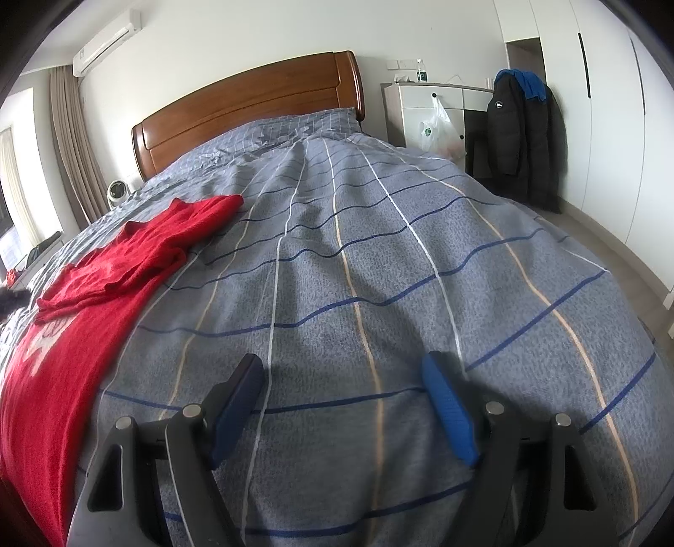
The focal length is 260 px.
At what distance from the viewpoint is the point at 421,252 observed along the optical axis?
14.0 cm

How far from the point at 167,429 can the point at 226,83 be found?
2076 mm

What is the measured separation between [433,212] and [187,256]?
21.2cm

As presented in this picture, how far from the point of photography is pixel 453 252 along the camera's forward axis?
13.0 centimetres

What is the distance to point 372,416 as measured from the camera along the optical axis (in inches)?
3.37

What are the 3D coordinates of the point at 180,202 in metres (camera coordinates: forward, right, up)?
(0.346, -0.262, 0.143)

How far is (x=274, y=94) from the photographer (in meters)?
1.34

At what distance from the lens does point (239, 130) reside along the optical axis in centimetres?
122.3

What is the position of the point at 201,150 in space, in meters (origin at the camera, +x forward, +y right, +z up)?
(1.239, -0.844, 0.851)

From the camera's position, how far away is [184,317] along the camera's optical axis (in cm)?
14.5

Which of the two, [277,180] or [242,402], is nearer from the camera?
[242,402]

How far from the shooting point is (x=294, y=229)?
0.704 feet

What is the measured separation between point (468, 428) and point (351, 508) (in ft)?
0.14

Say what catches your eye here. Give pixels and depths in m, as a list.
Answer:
- brown headboard [253,105]: 1.361 m
- bed [379,261]: 0.145 m

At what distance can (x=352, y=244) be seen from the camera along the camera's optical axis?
0.17 meters

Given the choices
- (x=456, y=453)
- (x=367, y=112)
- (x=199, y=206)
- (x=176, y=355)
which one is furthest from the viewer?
(x=367, y=112)

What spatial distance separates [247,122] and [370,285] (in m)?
1.83

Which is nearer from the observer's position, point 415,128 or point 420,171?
point 420,171
